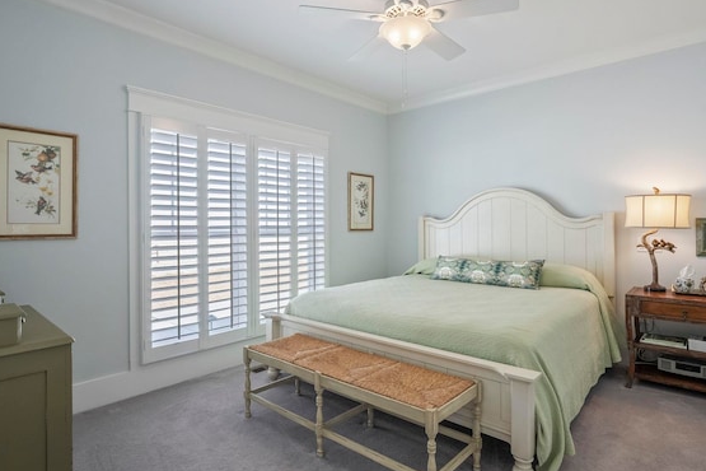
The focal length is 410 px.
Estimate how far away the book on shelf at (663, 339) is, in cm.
306.4
